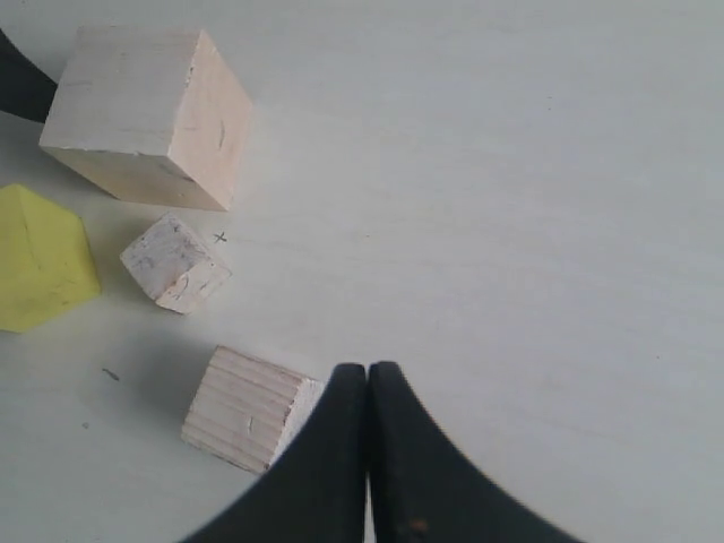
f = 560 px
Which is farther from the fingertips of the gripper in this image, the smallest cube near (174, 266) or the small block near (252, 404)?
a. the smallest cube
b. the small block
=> a.
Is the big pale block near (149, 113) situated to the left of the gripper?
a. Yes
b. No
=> a.
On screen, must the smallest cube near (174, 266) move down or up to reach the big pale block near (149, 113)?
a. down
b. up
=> b.
